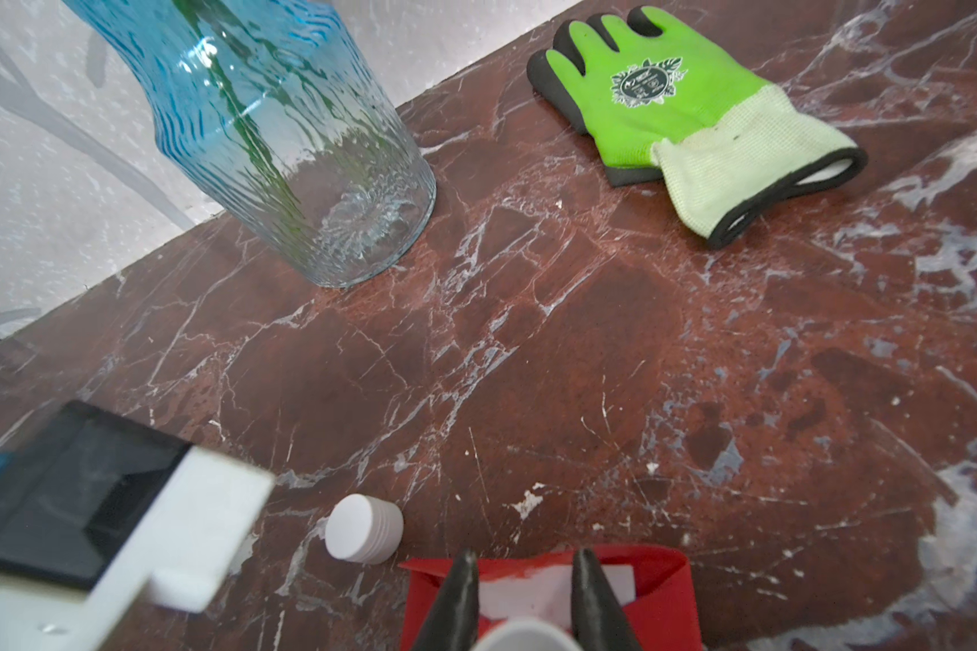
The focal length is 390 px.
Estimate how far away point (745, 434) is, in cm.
14.4
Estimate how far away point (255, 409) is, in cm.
24.9
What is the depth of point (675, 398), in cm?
16.0
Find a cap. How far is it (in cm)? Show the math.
Location: (364, 528)
Endpoints: (326, 521), (401, 539)
Size in pixels = sqrt((401 - 326)^2 + (539 - 521)^2) = 77 px
Actual size ≈ 3.2 cm
Depth = focal length * actual size / size in pixels = 390 * 3.2 / 77 = 16.2 cm
